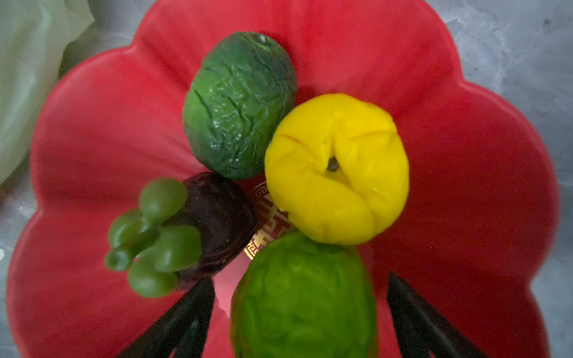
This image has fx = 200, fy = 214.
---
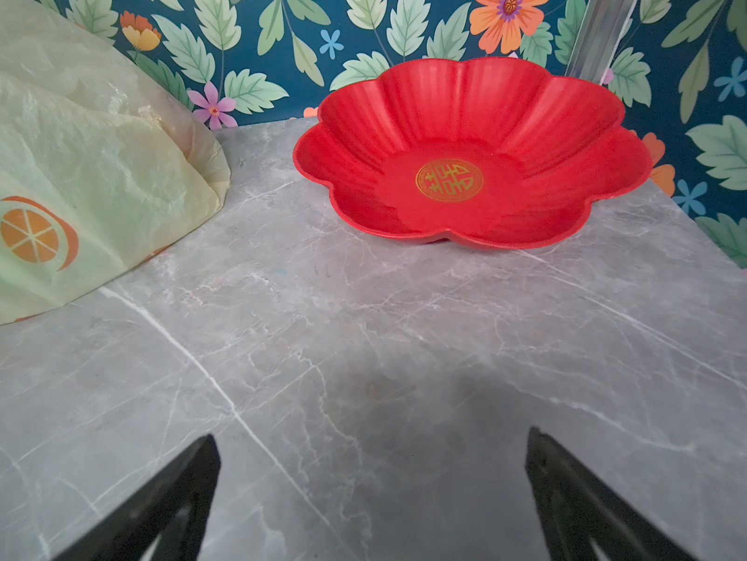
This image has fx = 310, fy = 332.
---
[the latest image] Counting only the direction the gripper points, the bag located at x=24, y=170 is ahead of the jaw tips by 12.8 cm.
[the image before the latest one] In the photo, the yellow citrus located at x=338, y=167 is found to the right of the gripper.
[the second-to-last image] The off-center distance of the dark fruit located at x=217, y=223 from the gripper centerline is 3.7 cm to the left.
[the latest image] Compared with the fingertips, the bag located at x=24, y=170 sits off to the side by 19.9 cm to the left.
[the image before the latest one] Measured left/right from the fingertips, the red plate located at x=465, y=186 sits 8.7 cm to the right.
